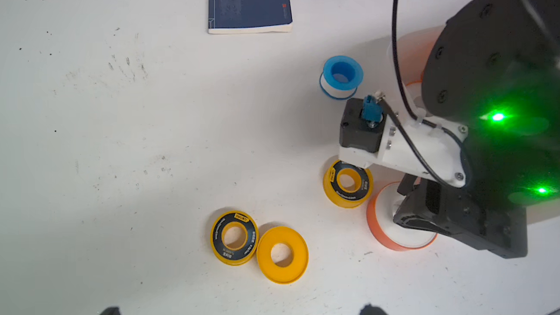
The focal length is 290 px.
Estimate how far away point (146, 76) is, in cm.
41.6
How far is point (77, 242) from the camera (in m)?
0.33
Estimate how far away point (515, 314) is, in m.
0.31
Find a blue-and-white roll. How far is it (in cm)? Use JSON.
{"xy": [342, 74], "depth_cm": 41.7}
